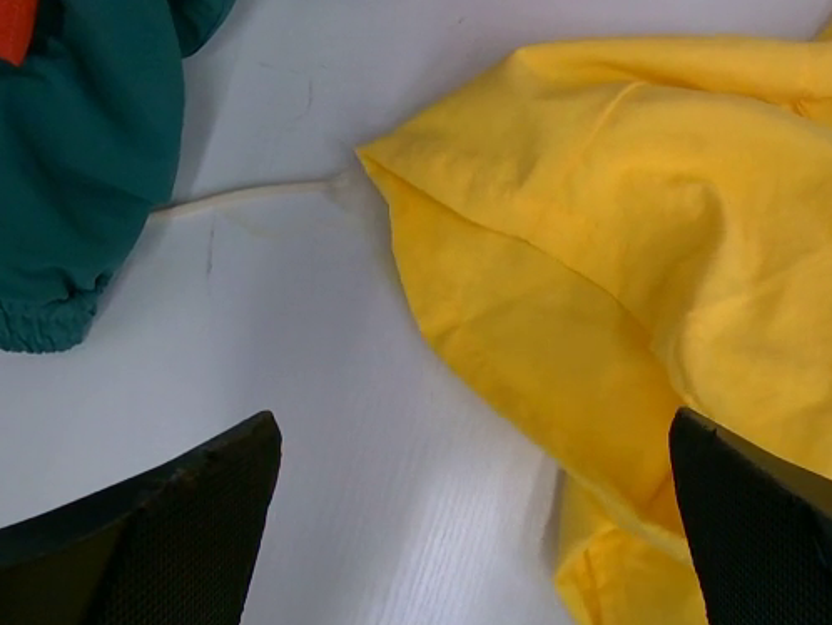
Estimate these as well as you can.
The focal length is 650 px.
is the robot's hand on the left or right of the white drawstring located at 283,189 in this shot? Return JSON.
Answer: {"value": "right"}
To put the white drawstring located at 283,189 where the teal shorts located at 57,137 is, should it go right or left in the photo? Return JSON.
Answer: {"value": "left"}
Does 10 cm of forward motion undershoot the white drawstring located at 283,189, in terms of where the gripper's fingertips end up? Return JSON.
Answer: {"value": true}
